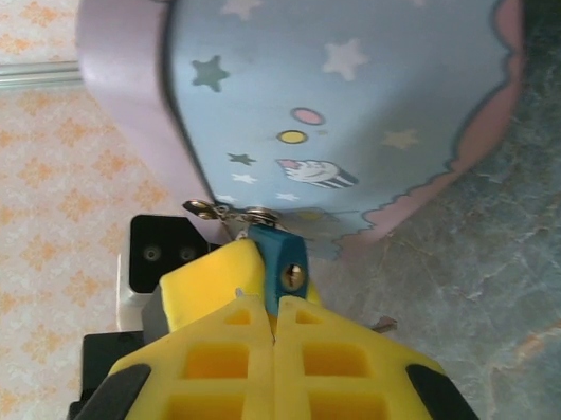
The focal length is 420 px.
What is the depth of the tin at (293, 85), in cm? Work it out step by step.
Real size ≈ 7.2 cm
Opposite edges: (87, 85), (519, 85)
Size in pixels = 519 - 87 = 432 px
Depth = focal length × real size / size in pixels = 420 × 7.2 / 432 = 7.0 cm
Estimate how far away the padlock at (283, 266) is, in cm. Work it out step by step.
Real size ≈ 1.3 cm
Opposite edges: (265, 271), (307, 260)
Size in pixels = √((307 - 265)² + (271 - 260)²) = 43 px
Depth = focal length × real size / size in pixels = 420 × 1.3 / 43 = 12.7 cm
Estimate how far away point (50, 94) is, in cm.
78.1
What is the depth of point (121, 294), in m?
0.20
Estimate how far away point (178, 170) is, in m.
0.11
